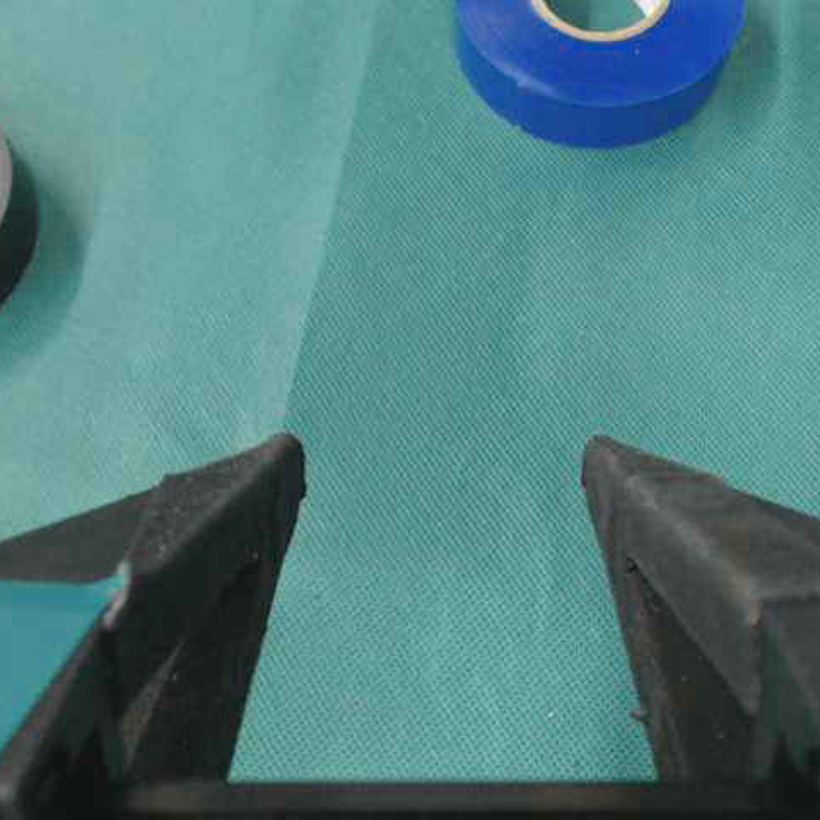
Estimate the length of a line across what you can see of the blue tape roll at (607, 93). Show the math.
Physical span ≈ 6.5 cm
Edges: (465, 73), (720, 73)
Span in the image = 720 - 465 = 255 px
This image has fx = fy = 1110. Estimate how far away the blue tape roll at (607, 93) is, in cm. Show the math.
Depth = focal length * physical span / span in the image = 1110 * 6.5 / 255 = 28.3 cm
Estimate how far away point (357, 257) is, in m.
0.28
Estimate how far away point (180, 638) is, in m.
0.10
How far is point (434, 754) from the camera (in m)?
0.23
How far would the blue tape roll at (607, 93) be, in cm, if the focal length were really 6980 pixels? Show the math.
Depth = focal length * physical span / span in the image = 6980 * 6.5 / 255 = 177.9 cm
